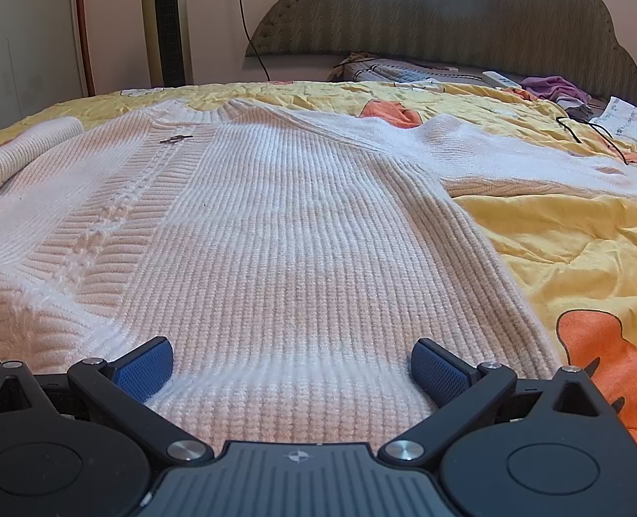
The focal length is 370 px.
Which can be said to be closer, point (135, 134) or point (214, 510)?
point (214, 510)

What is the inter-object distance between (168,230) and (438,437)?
0.20 metres

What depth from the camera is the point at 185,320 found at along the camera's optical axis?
0.516ft

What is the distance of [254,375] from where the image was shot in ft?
0.42

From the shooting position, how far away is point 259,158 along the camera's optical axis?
309 millimetres

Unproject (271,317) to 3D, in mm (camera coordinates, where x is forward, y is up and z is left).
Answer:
(162, -26, 21)

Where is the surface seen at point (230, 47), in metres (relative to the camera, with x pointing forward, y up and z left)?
(1.265, 0.831, 0.334)

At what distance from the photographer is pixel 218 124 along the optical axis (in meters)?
0.40

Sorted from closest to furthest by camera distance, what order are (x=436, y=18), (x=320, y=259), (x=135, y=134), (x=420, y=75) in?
(x=320, y=259) < (x=135, y=134) < (x=420, y=75) < (x=436, y=18)

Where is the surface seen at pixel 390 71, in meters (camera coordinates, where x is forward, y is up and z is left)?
(0.943, 0.526, -0.208)

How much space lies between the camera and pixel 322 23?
1.22 meters

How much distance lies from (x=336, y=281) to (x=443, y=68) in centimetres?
136.2

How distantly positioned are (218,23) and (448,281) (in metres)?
1.45

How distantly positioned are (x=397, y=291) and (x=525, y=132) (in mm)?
417

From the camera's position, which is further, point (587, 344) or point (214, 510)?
point (587, 344)

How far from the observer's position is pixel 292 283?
0.18 m

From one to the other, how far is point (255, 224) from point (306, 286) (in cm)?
6.5

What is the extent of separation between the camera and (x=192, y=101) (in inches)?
21.67

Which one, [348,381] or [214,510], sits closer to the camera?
[214,510]

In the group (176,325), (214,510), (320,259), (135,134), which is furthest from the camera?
(135,134)

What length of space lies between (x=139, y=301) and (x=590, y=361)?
22.0 cm

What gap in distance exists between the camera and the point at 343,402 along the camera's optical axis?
120 millimetres

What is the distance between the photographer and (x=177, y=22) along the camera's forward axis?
0.83m
